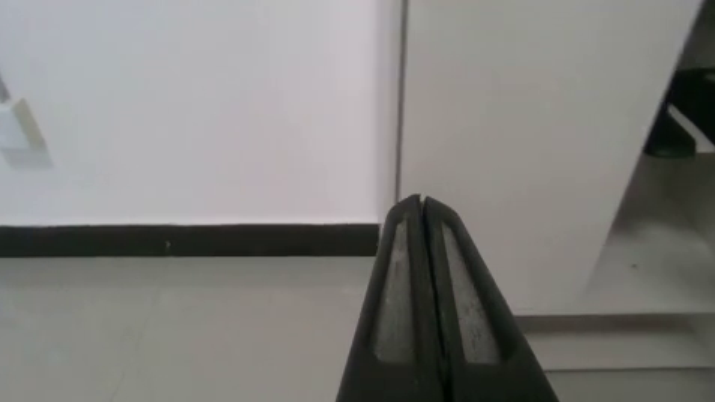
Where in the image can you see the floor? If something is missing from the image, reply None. (129, 363)
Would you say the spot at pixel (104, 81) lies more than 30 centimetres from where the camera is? Yes.
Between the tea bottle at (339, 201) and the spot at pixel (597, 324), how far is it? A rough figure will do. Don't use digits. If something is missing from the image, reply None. None
